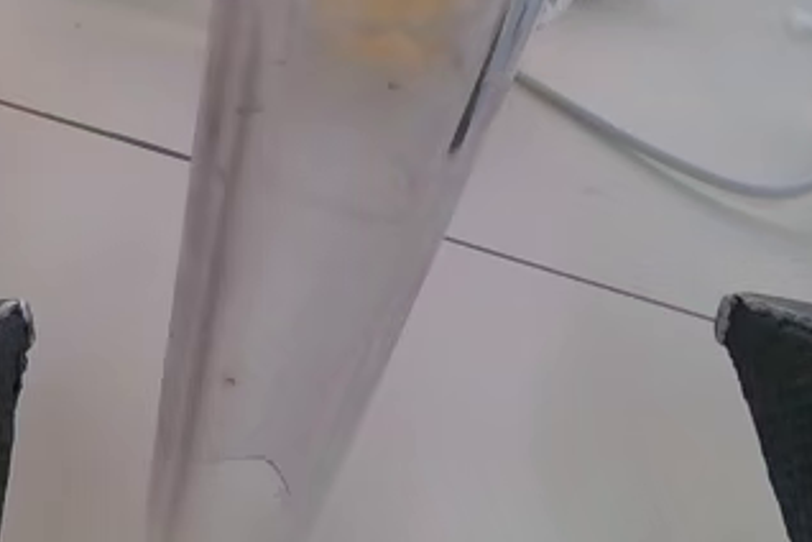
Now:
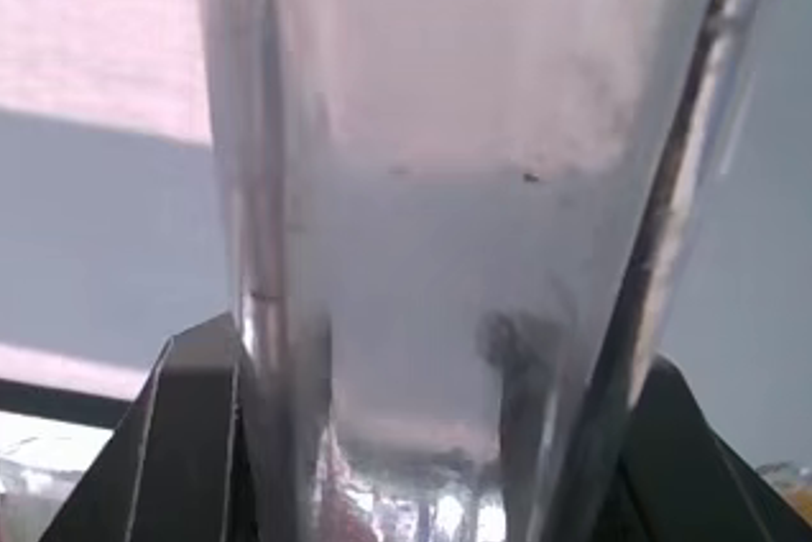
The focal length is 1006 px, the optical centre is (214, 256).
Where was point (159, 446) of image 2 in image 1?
on the gripper
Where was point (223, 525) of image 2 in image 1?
on the gripper
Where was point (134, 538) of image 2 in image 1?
on the gripper
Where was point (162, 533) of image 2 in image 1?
on the gripper
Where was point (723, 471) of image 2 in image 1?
on the gripper
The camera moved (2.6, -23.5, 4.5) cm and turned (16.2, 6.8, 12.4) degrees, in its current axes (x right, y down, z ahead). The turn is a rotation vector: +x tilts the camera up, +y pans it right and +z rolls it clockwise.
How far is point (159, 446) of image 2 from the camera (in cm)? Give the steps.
In image 1: it moves with the camera, so can't triangulate
Depth by eye ≈ 6.9 cm
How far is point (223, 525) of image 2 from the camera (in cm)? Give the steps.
In image 1: it moves with the camera, so can't triangulate
Depth by eye ≈ 6.4 cm
